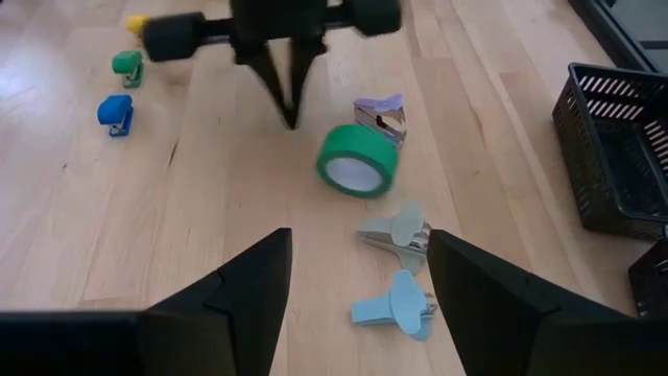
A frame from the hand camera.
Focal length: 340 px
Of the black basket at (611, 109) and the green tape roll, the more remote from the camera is the black basket.
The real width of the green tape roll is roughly 5.6 centimetres.
